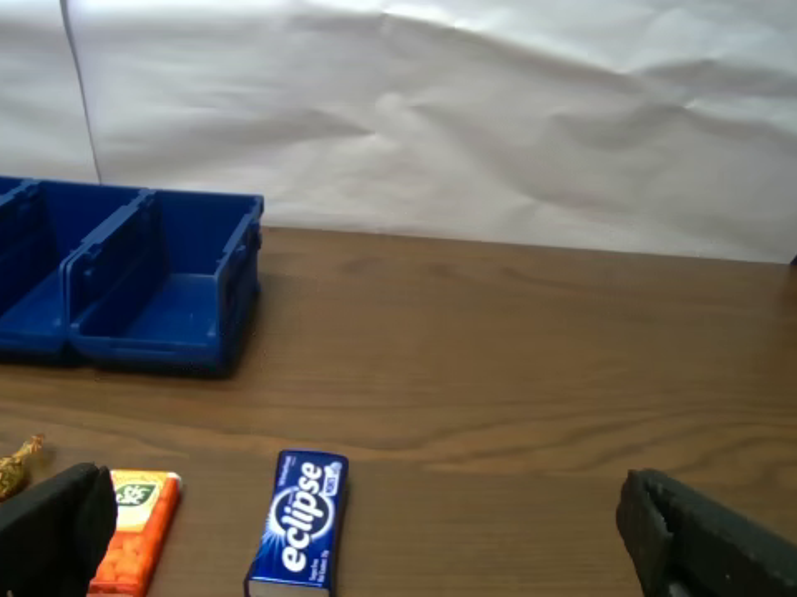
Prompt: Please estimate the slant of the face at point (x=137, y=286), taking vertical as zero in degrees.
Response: 4

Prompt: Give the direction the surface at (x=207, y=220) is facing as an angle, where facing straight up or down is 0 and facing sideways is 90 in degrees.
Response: 88

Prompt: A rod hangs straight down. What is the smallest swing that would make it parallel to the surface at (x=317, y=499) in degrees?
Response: 86

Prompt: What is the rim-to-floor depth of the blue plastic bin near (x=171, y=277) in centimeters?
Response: 7.9

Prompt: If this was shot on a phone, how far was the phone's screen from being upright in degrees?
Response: 29

